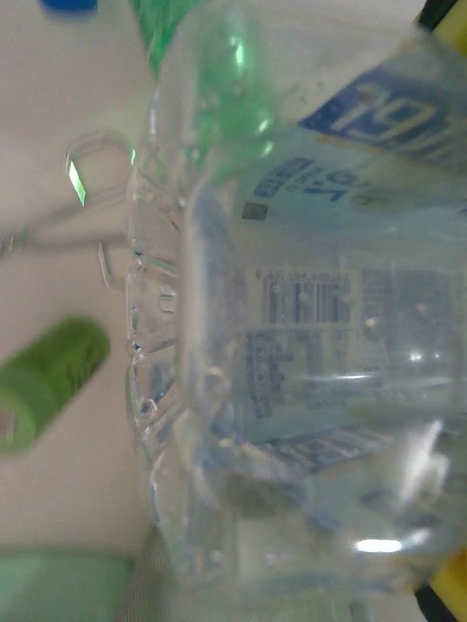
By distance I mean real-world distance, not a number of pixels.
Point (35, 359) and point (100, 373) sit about 9.0 centimetres from each other.
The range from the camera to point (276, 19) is 14.7 centimetres.
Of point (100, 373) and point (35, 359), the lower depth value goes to point (35, 359).
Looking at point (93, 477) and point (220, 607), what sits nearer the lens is point (220, 607).
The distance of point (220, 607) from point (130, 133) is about 31.8 centimetres.
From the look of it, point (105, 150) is 25.6 centimetres from the camera.
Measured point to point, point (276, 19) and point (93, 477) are 38.2 centimetres apart.
